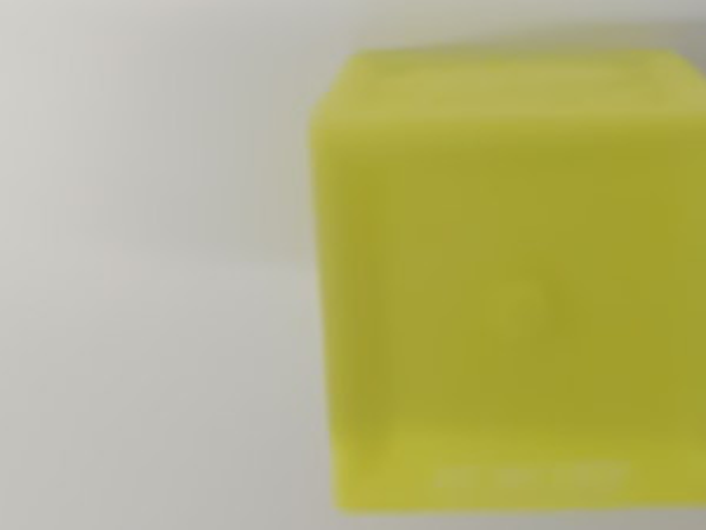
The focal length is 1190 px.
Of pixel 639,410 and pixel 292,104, pixel 292,104 is lower.
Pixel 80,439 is 0.000 m above the work surface.
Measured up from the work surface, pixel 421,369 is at 0.053 m.
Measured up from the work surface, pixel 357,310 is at 0.054 m.
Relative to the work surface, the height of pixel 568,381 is 0.052 m.
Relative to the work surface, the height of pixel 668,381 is 0.052 m.
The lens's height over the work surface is 0.199 m.
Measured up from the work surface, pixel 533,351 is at 0.052 m.
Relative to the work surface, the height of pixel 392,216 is 0.053 m.
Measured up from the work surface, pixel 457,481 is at 0.053 m.
